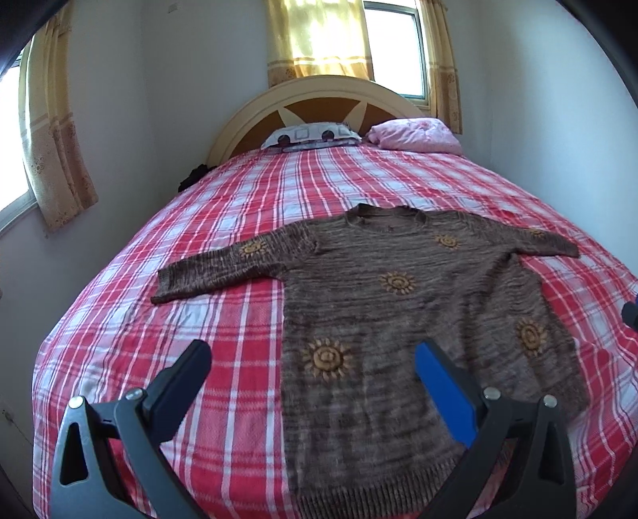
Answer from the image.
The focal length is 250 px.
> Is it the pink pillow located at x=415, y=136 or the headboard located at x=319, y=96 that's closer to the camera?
the pink pillow
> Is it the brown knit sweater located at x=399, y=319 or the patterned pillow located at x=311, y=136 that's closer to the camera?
the brown knit sweater
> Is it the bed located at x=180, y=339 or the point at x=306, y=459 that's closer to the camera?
the point at x=306, y=459
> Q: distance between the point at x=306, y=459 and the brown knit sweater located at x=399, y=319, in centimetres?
18.9 cm
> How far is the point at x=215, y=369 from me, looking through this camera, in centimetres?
24.9 cm
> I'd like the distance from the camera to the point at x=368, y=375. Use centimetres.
22.3 cm
